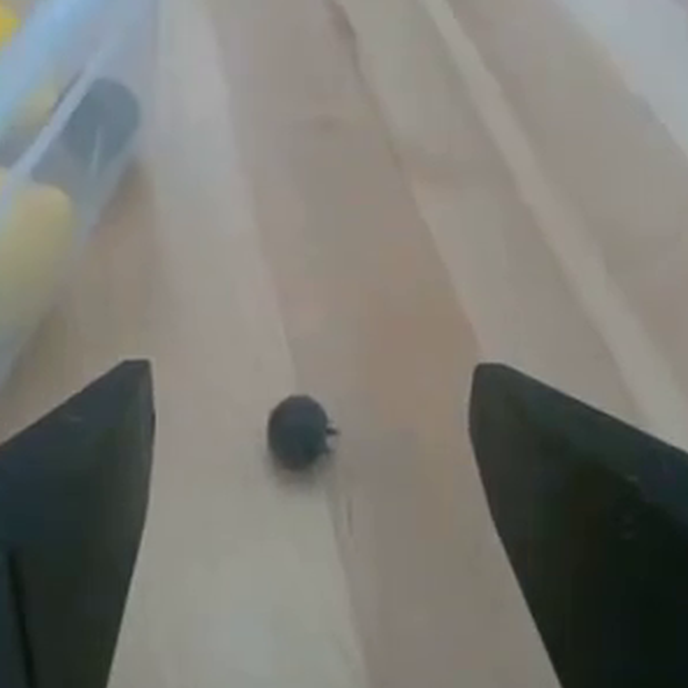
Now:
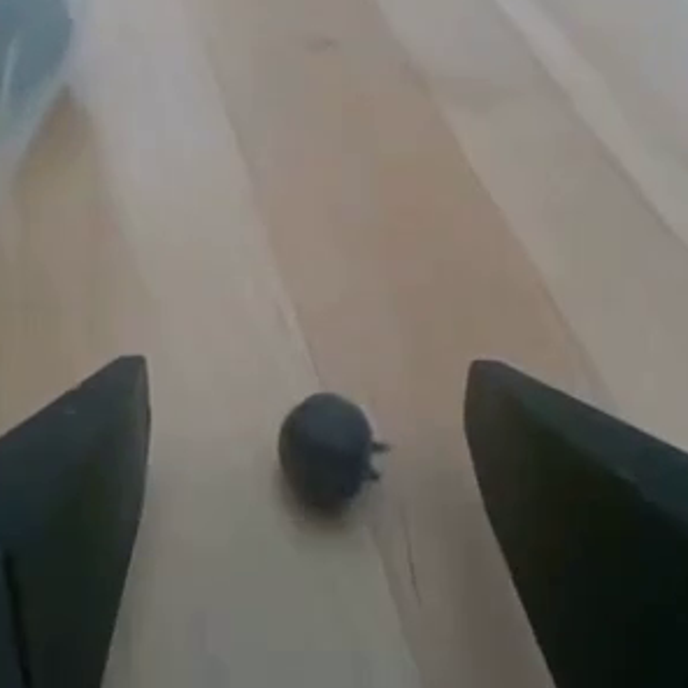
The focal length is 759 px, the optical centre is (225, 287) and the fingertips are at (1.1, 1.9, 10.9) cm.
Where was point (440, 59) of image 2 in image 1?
[418, 143]
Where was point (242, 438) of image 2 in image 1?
[241, 426]
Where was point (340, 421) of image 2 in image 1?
[307, 414]
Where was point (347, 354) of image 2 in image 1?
[321, 367]
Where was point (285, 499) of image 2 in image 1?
[268, 467]
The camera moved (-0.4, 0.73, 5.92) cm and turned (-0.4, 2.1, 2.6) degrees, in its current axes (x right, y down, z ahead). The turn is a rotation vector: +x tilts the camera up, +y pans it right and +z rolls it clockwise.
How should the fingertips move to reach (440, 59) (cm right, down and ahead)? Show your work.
In image 1: (418, 143)
Lens distortion: small
Corrected for the turn = (418, 143) rotated by (0.4, -2.1, -2.6) degrees = (382, 131)
Parallax in y = 131 - 59 = 72 px
Pixels from centre = 131 - 287 = -156 px
Depth = (focal length × move down - pixels from centre × move ahead) / parallax = (759 × 0.73 - (-156) × 5.92) / 72 = (554.07 - (-923.52)) / 72 = 1477.59 / 72 = 20.5 cm
Right of the camera = (x - centre x) × depth / focal length = (440 - 225) × 20.5 / 759 = 5.8 cm
Down from the camera = (y - centre y) × depth / focal length = (59 - 287) × 20.5 / 759 = -6.2 cm
From the fingertips = (right, down, depth) - fingertips = (5.8, -6.2, 20.5) - (1.1, 1.9, 10.9) = (4.7, -8.1, 9.6) cm
Would closing now pinch that exact spot? no
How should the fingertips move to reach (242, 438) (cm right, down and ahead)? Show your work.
In image 1: (241, 426)
Lens distortion: small
Corrected for the turn = (241, 426) rotated by (0.4, -2.1, -2.6) degrees = (219, 420)
Parallax in x = 219 - 242 = -23 px
Pixels from centre = 219 - 225 = -6 px
Depth = (focal length × move right - pixels from centre × move ahead) / parallax = (759 × (-0.4) - (-6) × 5.92) / (-23) = (-303.6 - (-35.52)) / (-23) = -268.08 / (-23) = 11.7 cm
Right of the camera = (x - centre x) × depth / focal length = (242 - 225) × 11.7 / 759 = 0.3 cm
Down from the camera = (y - centre y) × depth / focal length = (438 - 287) × 11.7 / 759 = 2.3 cm
From the fingertips = (right, down, depth) - fingertips = (0.3, 2.3, 11.7) - (1.1, 1.9, 10.9) = (-0.8, 0.4, 0.8) cm
Would closing now pinch that exact spot? maybe
